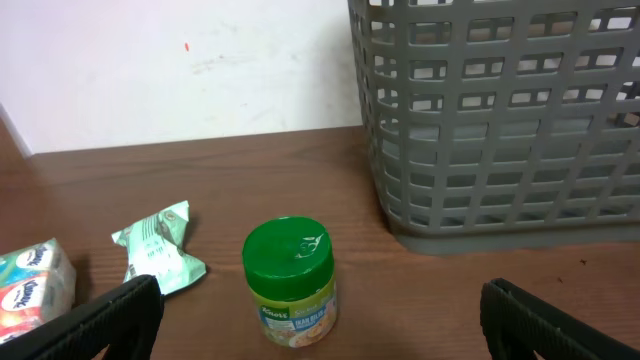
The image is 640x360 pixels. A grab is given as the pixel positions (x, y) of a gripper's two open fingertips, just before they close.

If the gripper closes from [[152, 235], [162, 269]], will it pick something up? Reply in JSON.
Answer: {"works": false, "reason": "finger_hits_object"}

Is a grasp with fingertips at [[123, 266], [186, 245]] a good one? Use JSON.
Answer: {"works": true}

